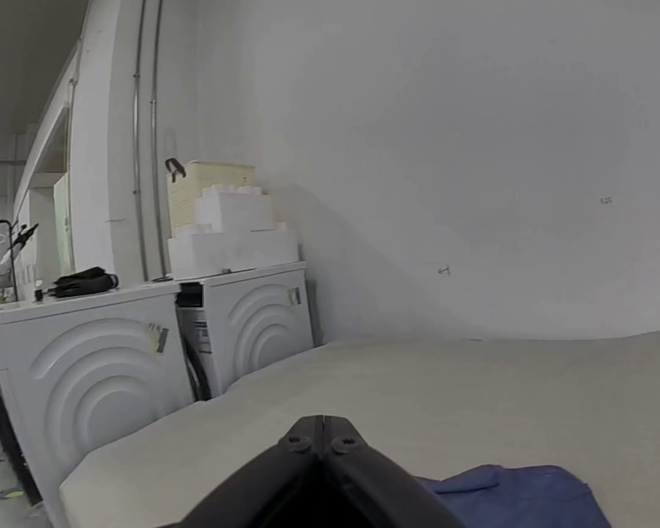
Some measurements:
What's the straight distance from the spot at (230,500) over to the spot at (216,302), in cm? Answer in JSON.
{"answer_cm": 110.1}
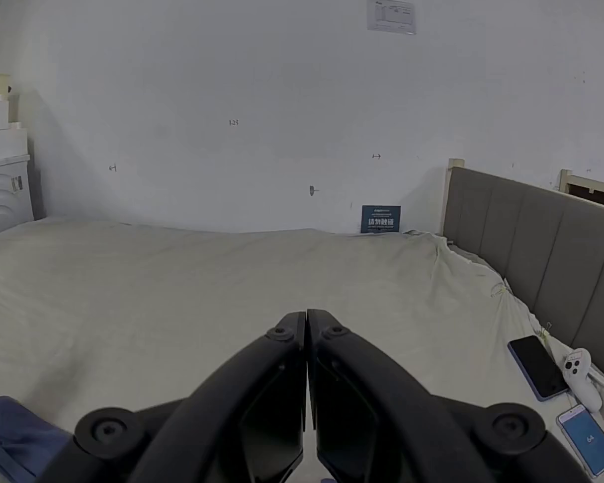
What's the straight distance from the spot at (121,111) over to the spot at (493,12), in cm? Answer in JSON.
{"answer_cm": 188.9}
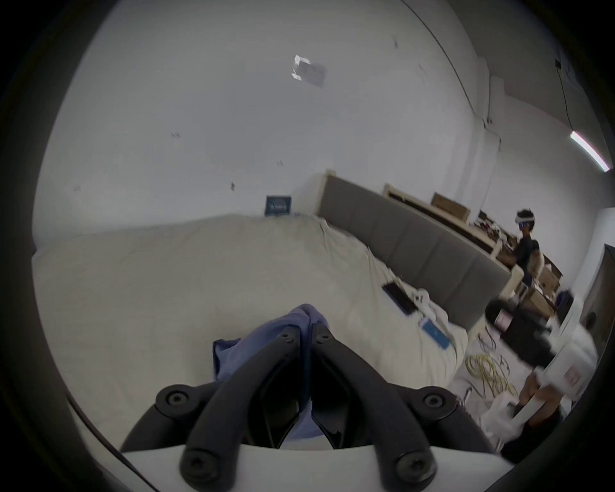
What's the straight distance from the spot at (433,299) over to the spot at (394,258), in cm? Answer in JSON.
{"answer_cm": 25.3}
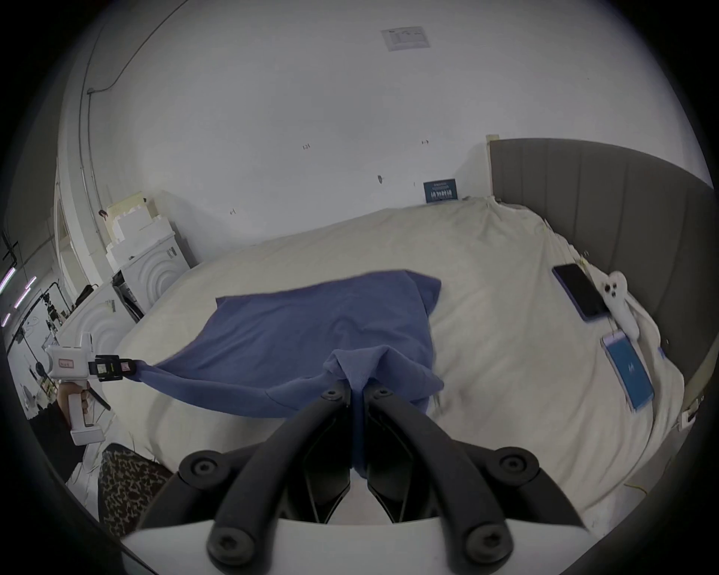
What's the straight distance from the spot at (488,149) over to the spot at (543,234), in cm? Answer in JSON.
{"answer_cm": 63.7}
